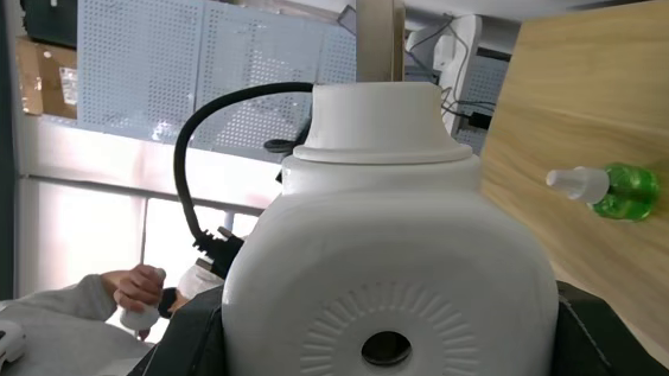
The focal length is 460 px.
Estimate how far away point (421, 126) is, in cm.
7.6
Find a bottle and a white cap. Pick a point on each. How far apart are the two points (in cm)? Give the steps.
Bottle: pixel (620, 191), depth ≈ 37.2 cm
White cap: pixel (584, 183), depth ≈ 36.9 cm
Offset in the image plane ≈ 3.3 cm
Depth offset = 37.2 − 36.9 = 0.3 cm
Total distance = √(offset in the image plane² + depth offset²) = √(3.3² + 0.3²) = 3.3 cm
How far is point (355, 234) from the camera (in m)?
0.070
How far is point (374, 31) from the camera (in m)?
0.082
